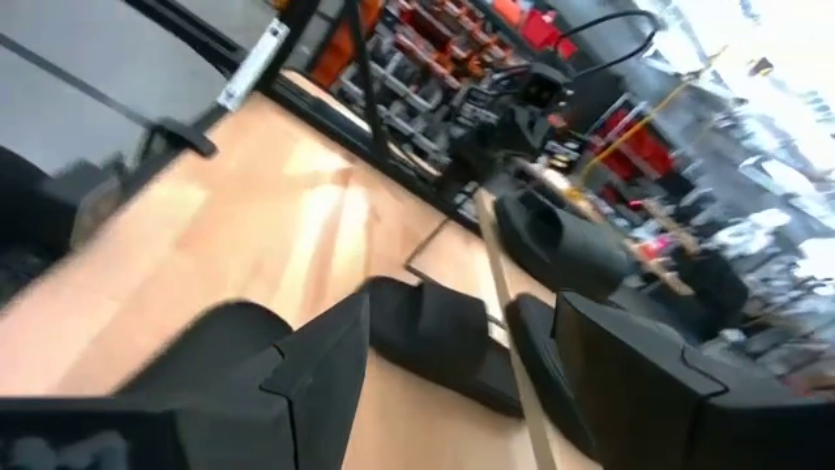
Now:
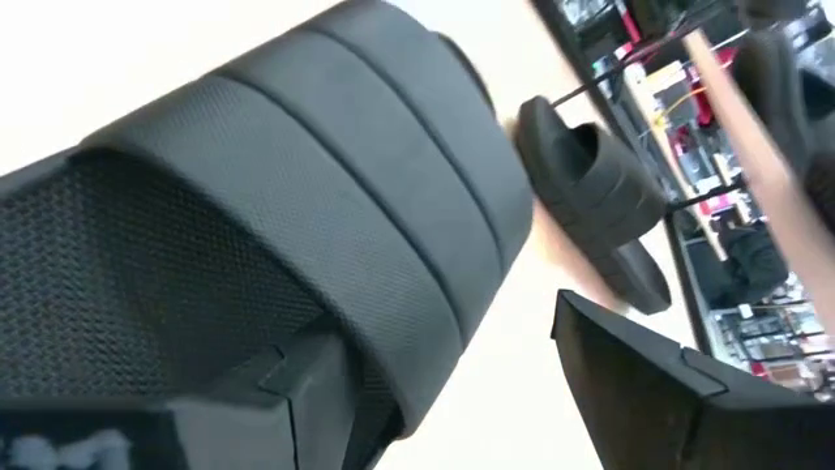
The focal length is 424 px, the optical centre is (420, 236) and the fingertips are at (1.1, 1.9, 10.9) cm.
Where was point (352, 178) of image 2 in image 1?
out of view
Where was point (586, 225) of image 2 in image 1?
[436, 366]
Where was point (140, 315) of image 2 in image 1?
out of view
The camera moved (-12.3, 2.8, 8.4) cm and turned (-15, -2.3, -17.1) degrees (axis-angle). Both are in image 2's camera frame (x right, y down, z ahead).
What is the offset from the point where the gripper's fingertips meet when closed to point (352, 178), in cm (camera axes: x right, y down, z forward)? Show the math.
Same point in image 1: out of view, so can't triangulate
Depth by eye ~ 9.7 cm
Right of the camera = (x - centre x) * depth / focal length = (352 - 420) * 9.7 / 424 = -1.6 cm
Down from the camera = (y - centre y) * depth / focal length = (178 - 236) * 9.7 / 424 = -1.3 cm
Offset = (right, down, depth) - fingertips = (-1.6, -1.3, 9.7) - (1.1, 1.9, 10.9) = (-2.7, -3.2, -1.2) cm
If I closed now, would that point be between the fingertips? no
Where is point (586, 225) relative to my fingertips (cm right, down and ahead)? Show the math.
Same point in image 1: (436, 366)
Lens distortion: small
With the camera's turn undone = (436, 366) rotated by (15, 2.3, 17.1) degrees = (431, 254)
Shift in x = 431 - 586 = -155 px
Pixels from centre = 431 - 420 = 11 px
Depth = (focal length * move right - pixels from centre * move ahead) / shift = (424 * (-12.3) - 11 * 8.4) / (-155) = (-5215.2 - 92.4) / (-155) = -5307.6 / (-155) = 34.2 cm
Right of the camera = (x - centre x) * depth / focal length = (586 - 420) * 34.2 / 424 = 13.4 cm
Down from the camera = (y - centre y) * depth / focal length = (225 - 236) * 34.2 / 424 = -0.9 cm
Offset = (right, down, depth) - fingertips = (13.4, -0.9, 34.2) - (1.1, 1.9, 10.9) = (12.3, -2.8, 23.3) cm
If I closed now, would that point be between the fingertips? no
